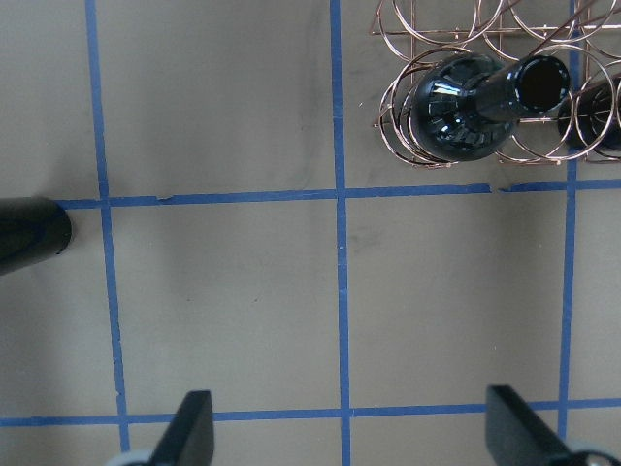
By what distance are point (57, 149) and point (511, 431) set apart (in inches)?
19.10

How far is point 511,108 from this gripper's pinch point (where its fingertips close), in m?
0.154

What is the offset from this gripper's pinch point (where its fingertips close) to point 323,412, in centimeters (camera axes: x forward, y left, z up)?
(33.3, 0.3, -14.0)

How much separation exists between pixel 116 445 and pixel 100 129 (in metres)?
0.345

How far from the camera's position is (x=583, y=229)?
467mm

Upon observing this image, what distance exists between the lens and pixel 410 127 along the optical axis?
31.9cm

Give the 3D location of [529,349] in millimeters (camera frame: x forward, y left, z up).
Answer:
(483, -230, -129)

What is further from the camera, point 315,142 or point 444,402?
point 444,402

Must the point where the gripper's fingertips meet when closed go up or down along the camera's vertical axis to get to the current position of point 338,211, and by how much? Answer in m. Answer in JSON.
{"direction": "up", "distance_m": 0.080}

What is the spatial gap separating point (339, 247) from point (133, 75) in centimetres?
27.2

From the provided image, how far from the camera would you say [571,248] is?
470mm

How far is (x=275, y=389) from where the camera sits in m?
0.490

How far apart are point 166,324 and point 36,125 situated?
0.245 m

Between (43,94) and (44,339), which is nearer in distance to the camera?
(43,94)

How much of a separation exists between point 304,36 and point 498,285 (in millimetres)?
326

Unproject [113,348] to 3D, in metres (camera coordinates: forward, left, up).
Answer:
(0.485, 0.220, -0.128)

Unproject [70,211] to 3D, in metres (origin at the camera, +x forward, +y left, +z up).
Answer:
(0.469, 0.257, 0.020)

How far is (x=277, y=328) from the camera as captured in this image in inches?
18.96

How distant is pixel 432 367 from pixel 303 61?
0.349 meters

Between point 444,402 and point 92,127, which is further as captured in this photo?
point 444,402

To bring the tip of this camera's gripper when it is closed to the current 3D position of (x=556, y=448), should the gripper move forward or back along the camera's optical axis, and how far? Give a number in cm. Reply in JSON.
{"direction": "back", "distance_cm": 5.0}

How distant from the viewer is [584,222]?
0.466 meters

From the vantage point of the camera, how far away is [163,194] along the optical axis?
18.33 inches

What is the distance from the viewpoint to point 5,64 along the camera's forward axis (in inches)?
17.73

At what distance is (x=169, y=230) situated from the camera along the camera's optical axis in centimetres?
47.0
